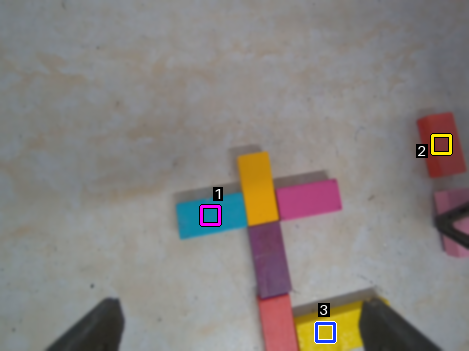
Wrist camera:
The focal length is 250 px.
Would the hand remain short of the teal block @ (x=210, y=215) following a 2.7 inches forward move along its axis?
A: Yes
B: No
A
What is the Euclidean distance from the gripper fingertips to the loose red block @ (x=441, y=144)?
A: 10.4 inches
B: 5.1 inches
A
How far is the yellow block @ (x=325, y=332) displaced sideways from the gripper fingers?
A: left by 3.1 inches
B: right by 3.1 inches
B
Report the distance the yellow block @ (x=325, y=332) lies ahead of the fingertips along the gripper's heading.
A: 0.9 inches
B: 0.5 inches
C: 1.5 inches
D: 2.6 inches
D
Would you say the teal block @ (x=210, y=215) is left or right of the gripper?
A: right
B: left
B
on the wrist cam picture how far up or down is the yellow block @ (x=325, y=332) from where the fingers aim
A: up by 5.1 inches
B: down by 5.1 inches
B
